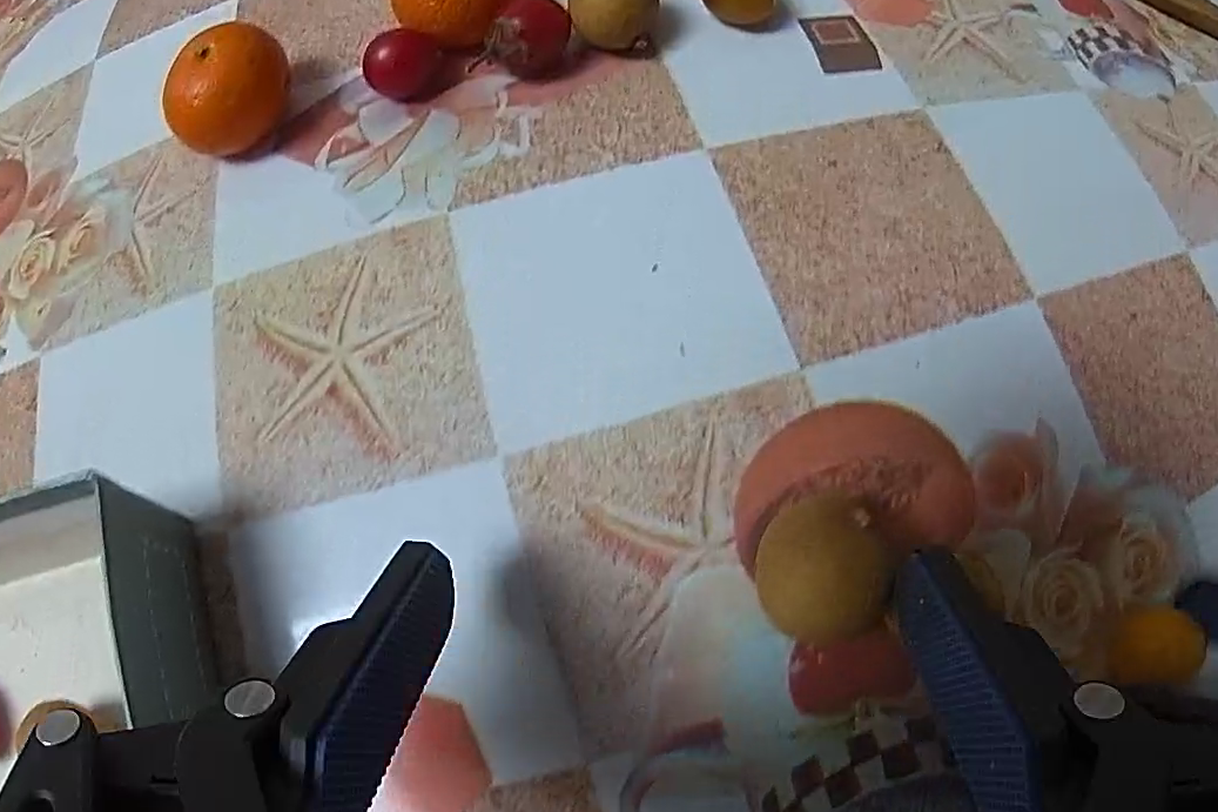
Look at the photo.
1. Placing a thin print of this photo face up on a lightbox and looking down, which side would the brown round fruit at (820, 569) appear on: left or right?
Right.
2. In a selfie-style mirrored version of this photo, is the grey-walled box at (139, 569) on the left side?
No.
